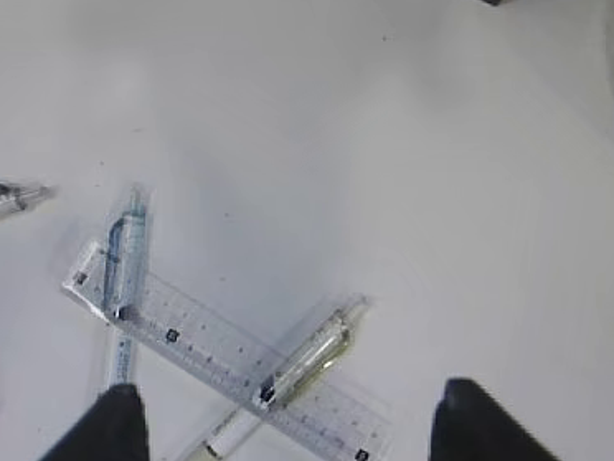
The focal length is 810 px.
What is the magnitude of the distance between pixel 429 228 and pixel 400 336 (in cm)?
5.2

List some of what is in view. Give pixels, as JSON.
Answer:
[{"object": "clear ruler", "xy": [231, 357]}]

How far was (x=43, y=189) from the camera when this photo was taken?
0.382 metres

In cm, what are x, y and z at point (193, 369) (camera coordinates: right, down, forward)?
(-5.2, 6.4, 37.2)

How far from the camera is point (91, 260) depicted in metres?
0.378

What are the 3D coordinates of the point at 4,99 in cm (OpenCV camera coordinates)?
(-14.5, -6.3, 38.8)

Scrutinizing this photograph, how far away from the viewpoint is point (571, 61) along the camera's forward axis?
384 mm

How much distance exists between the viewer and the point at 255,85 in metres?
0.386

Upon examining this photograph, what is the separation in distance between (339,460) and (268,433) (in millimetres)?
34

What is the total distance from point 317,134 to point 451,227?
0.076 meters

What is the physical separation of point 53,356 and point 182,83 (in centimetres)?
14.2

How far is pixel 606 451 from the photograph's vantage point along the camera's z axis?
14.45 inches

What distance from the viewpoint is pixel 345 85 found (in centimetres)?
38.5

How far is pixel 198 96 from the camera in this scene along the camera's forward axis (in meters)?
0.386

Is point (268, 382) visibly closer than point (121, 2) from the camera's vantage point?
Yes

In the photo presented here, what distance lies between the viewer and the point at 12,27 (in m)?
0.392
